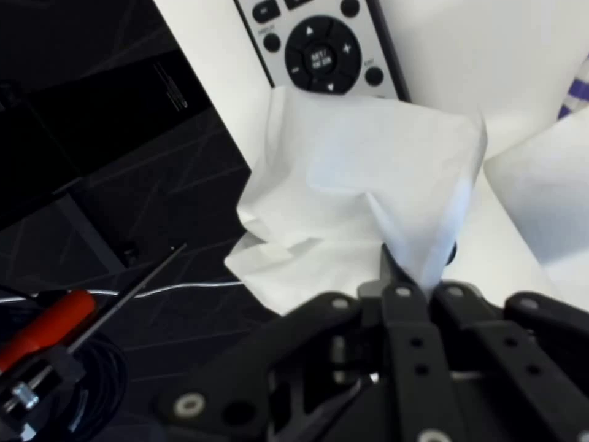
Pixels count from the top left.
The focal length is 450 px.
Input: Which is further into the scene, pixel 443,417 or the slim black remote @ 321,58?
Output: the slim black remote @ 321,58
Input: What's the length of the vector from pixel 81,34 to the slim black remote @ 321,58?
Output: 116 centimeters
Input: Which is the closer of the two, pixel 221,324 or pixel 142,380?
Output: pixel 221,324
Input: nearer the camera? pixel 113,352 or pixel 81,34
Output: pixel 113,352
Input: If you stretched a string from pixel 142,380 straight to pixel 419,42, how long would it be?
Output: 185 centimeters
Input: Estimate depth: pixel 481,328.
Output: 10 centimeters
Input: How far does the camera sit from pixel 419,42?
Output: 18 centimeters
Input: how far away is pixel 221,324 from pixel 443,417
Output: 144 centimeters
